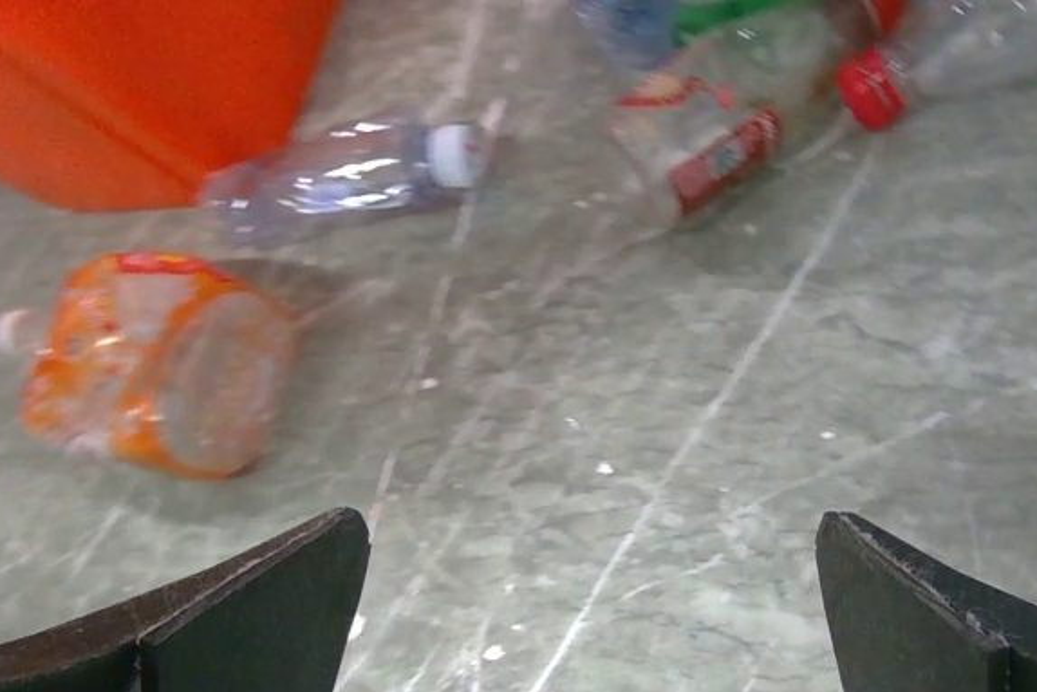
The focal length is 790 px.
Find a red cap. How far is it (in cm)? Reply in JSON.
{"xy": [869, 91], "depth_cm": 34.2}
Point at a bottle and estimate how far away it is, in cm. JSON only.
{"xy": [385, 163], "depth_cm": 40.8}
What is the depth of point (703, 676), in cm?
31.1
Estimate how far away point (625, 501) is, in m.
0.346
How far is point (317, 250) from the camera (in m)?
0.464
